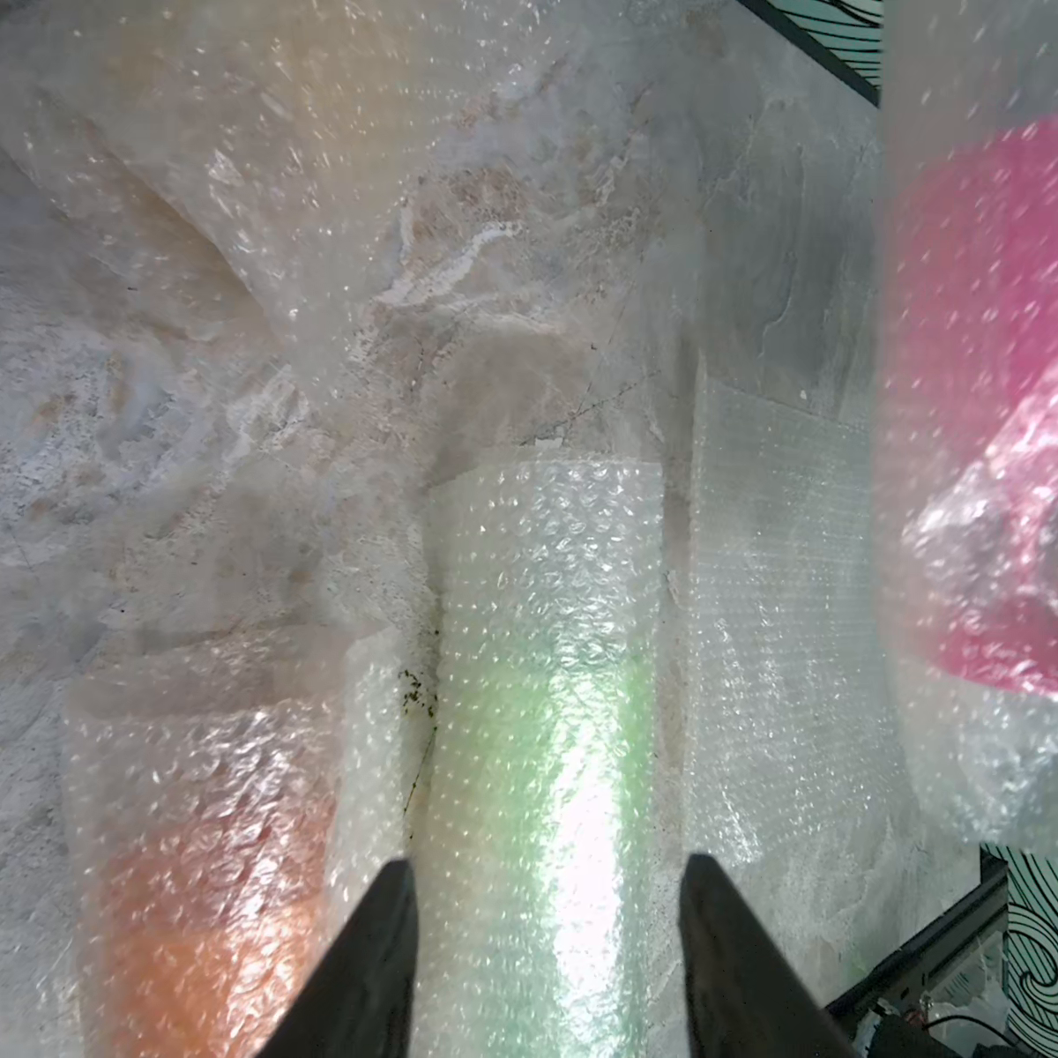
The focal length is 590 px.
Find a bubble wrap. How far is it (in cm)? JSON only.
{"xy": [532, 853], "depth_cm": 24.1}
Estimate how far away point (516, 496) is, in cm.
24.6
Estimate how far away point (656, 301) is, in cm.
36.4
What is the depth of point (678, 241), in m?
0.375
